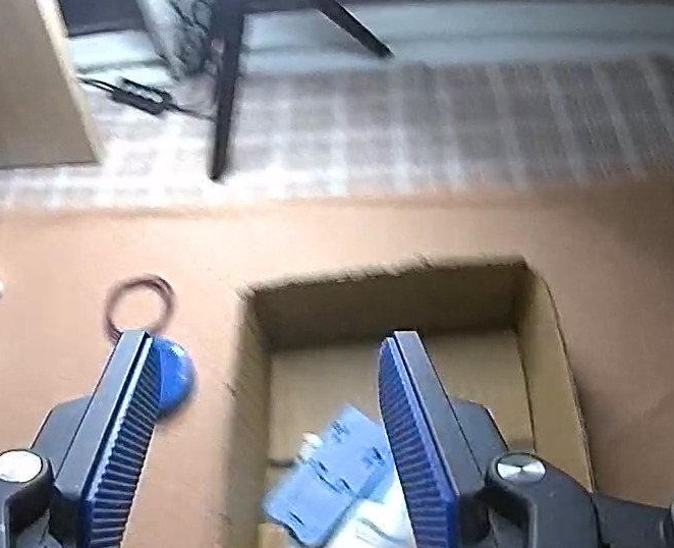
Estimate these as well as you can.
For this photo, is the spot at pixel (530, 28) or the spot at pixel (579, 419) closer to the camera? The spot at pixel (579, 419)
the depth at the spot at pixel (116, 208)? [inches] Approximately 18.7 inches
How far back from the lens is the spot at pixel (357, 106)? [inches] Approximately 20.2 inches
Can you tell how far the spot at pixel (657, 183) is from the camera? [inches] Approximately 17.0 inches
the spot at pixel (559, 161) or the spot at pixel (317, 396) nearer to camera The spot at pixel (317, 396)
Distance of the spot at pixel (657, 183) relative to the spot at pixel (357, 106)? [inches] Approximately 10.0 inches
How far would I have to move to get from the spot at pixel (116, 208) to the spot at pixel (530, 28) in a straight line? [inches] Approximately 15.8 inches
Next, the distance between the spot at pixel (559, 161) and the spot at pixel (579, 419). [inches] Approximately 9.2 inches
